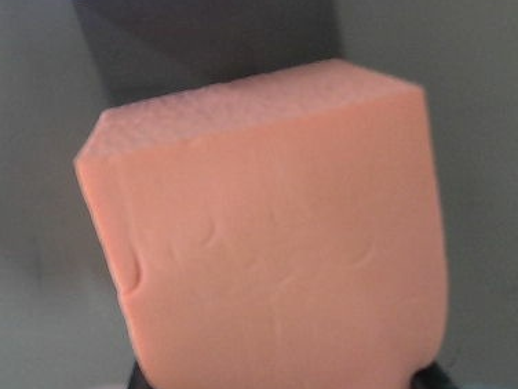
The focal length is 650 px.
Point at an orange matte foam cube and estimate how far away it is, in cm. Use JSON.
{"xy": [265, 207], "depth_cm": 11.5}
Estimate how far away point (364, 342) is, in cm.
12.2
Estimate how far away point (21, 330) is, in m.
0.178
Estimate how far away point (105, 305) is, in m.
0.180
